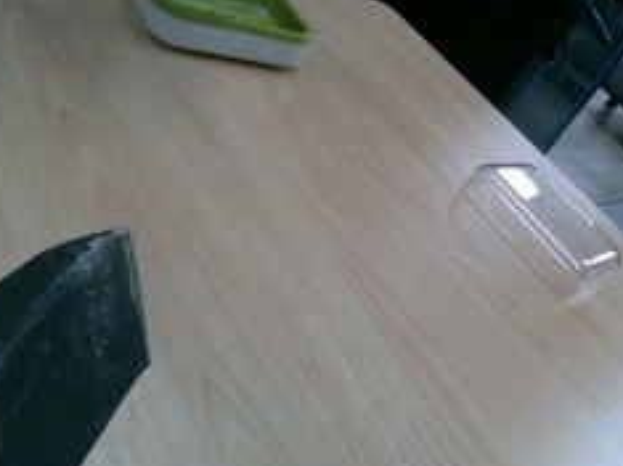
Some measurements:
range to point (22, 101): 13.4 inches
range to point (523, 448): 11.2 inches
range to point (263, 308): 11.5 inches
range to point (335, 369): 11.0 inches
